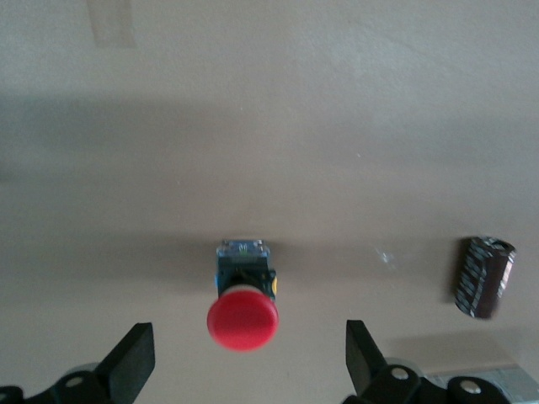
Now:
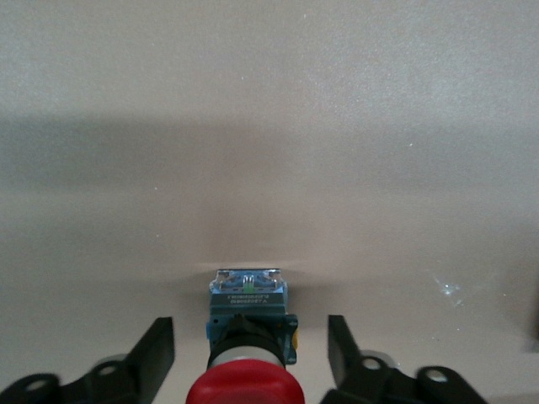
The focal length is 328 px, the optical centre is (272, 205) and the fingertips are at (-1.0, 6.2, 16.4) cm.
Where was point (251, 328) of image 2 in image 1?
[246, 276]
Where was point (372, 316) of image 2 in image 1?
[329, 275]
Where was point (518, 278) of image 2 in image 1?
[435, 250]
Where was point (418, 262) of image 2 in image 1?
[364, 237]
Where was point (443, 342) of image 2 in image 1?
[381, 295]
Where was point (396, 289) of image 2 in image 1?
[347, 257]
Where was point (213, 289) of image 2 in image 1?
[219, 253]
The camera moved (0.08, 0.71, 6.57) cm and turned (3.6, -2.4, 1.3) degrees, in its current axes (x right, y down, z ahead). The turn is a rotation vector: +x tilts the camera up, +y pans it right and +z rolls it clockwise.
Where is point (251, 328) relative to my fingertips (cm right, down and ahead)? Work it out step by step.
Match in image 1: (246, 276)
Lens distortion: small
With the camera's turn undone = (246, 276) rotated by (-3.6, 2.4, -1.3) degrees = (261, 298)
Disparity in y = 298 - 328 = -30 px
Pixels from centre = 298 - 205 = 93 px
Depth = (focal length × move down - pixels from centre × move ahead) / disparity = (328 × 0.71 - 93 × 6.57) / (-30) = (232.88 - 611.01) / (-30) = -378.13 / (-30) = 12.6 cm
Right of the camera = (x - centre x) × depth / focal length = (251 - 272) × 12.6 / 328 = -0.8 cm
Down from the camera = (y - centre y) × depth / focal length = (328 - 205) × 12.6 / 328 = 4.7 cm
From the fingertips = (right, down, depth) - fingertips = (-0.8, 4.7, 12.6) - (-1.0, 6.2, 16.4) = (0.2, -1.5, -3.8) cm
Would the fingertips close on that exact spot? maybe
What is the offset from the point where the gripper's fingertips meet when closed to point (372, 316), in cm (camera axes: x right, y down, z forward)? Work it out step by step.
Match in image 1: (329, 275)
Lens distortion: small
With the camera's turn undone = (329, 275) rotated by (-3.6, 2.4, -1.3) degrees = (346, 296)
Disparity in x = 346 - 372 = -26 px
Pixels from centre = 346 - 272 = 74 px
Depth = (focal length × move right - pixels from centre × move ahead) / disparity = (328 × 0.08 - 74 × 6.57) / (-26) = (26.24 - 486.18) / (-26) = -459.94 / (-26) = 17.7 cm
Right of the camera = (x - centre x) × depth / focal length = (372 - 272) × 17.7 / 328 = 5.4 cm
Down from the camera = (y - centre y) × depth / focal length = (316 - 205) × 17.7 / 328 = 6.0 cm
From the fingertips = (right, down, depth) - fingertips = (5.4, 6.0, 17.7) - (-1.0, 6.2, 16.4) = (6.4, -0.2, 1.3) cm
Would the fingertips close on that exact spot? no
